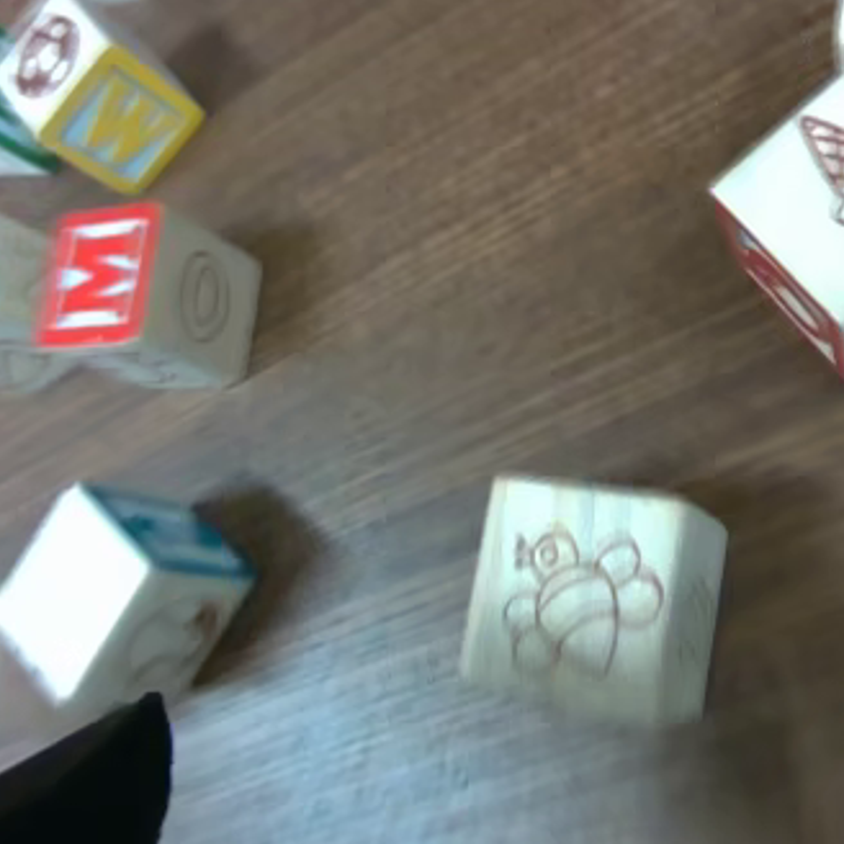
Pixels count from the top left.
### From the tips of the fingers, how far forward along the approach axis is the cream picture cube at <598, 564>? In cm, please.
Estimated 2.7 centimetres.

